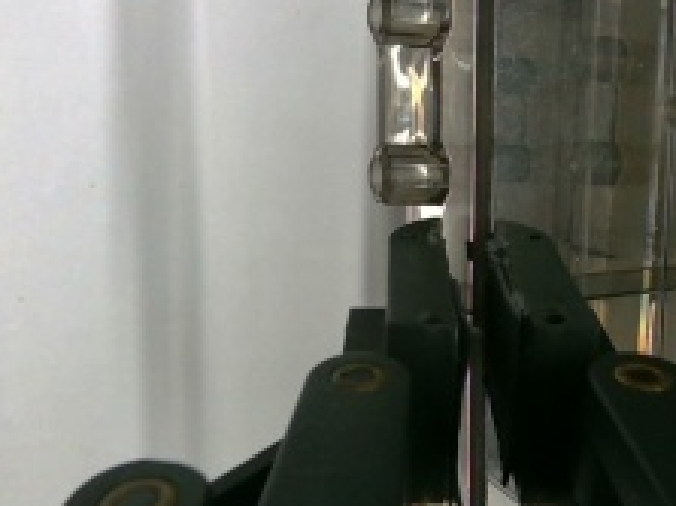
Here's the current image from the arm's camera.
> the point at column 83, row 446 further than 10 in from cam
no
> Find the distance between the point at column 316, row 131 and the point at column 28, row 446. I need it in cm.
10.7 cm
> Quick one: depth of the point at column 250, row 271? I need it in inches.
7.1 in
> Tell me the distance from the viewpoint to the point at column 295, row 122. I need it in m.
0.181 m
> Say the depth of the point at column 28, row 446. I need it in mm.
169 mm
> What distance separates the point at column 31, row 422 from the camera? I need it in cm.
16.8 cm
